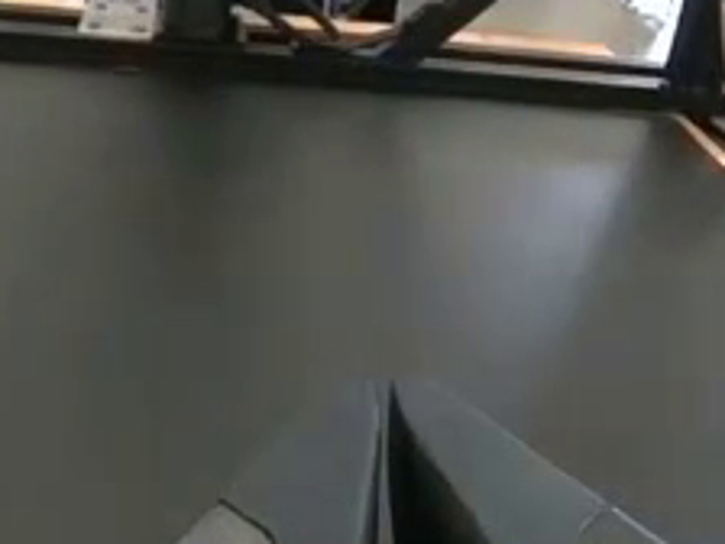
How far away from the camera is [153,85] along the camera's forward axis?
661 millimetres

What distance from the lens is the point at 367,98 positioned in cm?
70.7

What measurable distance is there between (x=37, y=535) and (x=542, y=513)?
26.3 centimetres

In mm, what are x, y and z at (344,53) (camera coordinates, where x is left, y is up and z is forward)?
(14, 155, 740)

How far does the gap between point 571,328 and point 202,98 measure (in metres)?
0.299

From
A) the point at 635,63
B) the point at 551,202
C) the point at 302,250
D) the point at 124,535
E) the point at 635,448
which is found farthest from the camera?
the point at 635,63

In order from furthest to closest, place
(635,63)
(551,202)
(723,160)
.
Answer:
(635,63), (723,160), (551,202)

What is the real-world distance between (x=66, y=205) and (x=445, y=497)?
1.465ft

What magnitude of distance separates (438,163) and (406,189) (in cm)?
5.0

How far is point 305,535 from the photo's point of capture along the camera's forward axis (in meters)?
0.070

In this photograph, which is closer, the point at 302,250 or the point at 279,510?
the point at 279,510

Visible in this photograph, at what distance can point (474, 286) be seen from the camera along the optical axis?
49.1 centimetres

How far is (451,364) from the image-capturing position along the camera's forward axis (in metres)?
0.427

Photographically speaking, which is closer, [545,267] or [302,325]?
[302,325]

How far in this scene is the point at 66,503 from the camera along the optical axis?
12.55 inches

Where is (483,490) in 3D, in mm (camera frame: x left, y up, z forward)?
(-9, -16, 78)

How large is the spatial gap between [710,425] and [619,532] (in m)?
0.371

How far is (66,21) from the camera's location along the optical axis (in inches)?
29.08

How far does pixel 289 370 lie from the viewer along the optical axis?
405 millimetres

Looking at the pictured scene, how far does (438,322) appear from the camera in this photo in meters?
0.458

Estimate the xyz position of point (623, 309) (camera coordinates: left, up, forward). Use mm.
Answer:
(-119, -17, 495)

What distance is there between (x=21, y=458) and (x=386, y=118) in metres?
0.401

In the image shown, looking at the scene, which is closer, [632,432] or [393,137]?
[632,432]
